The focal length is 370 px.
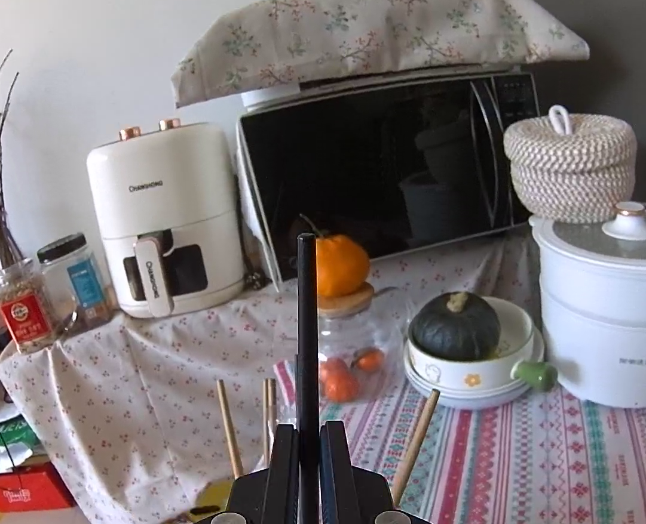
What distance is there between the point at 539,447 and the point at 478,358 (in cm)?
12.1

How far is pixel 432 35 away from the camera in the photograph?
21.77 inches

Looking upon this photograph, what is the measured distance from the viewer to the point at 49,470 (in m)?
0.754

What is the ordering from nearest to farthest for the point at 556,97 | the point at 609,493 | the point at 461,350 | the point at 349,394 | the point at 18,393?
the point at 609,493
the point at 461,350
the point at 349,394
the point at 18,393
the point at 556,97

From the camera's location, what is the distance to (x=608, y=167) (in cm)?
40.3

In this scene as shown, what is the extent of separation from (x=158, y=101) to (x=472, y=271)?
0.701 metres

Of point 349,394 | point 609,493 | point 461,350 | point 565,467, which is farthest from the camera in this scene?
point 349,394

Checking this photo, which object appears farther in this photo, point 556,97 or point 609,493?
point 556,97

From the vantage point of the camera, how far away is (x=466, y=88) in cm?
59.9

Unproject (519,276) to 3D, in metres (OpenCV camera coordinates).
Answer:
(0.350, 0.018, 0.735)

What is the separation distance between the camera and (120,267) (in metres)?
0.660

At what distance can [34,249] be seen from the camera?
0.860 meters

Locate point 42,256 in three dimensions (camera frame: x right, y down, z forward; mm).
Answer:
(-479, -22, 647)

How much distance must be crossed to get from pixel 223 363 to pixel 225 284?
5.16 inches

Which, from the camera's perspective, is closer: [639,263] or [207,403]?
[639,263]

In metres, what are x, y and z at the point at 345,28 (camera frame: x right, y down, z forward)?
(0.032, -0.313, 0.530)

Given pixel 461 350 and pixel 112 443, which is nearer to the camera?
pixel 461 350

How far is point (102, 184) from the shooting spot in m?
0.629

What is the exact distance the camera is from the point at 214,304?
693 mm

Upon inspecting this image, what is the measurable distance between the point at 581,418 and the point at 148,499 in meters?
0.667

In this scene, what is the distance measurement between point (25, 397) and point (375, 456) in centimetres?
62.9

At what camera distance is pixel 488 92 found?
59.9cm

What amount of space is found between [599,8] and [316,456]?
33.38 inches
